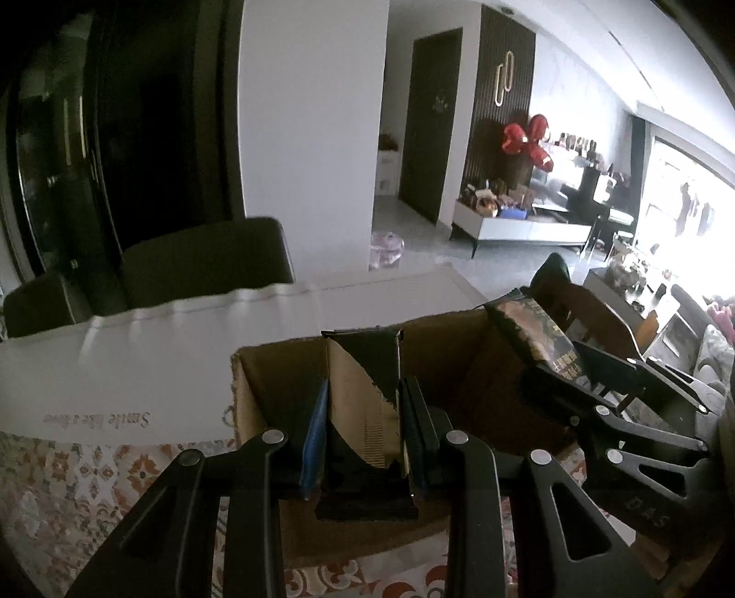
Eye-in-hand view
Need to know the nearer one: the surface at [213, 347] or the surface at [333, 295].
surface at [213, 347]
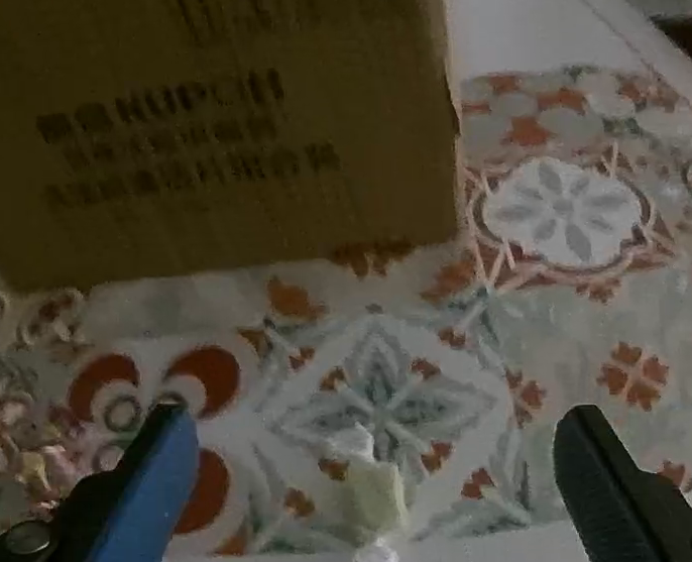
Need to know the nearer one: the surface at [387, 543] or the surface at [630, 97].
surface at [387, 543]
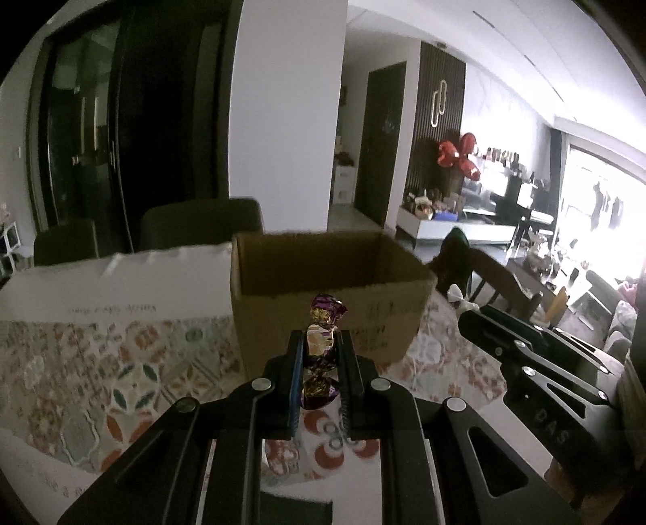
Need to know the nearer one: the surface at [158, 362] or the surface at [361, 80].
surface at [158, 362]
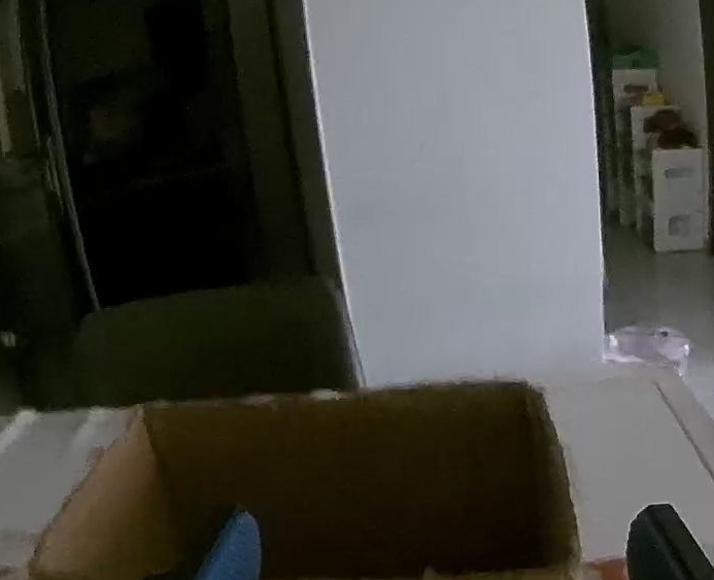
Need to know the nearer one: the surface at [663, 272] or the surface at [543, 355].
surface at [543, 355]
